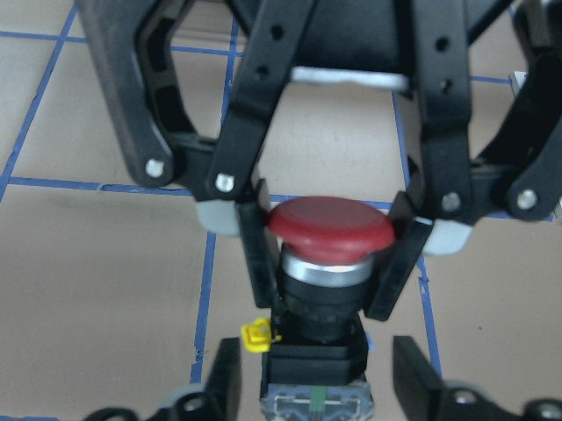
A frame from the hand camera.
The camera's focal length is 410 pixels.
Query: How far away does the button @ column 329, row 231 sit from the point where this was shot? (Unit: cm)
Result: about 11.4 cm
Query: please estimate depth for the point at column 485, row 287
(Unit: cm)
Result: about 46.0 cm
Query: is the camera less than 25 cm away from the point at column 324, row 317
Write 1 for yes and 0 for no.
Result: 1
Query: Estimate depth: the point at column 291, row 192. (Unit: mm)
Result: about 494 mm
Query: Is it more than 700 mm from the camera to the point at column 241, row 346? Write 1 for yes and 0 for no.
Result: 0
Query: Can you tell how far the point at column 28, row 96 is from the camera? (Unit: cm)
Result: about 52.0 cm
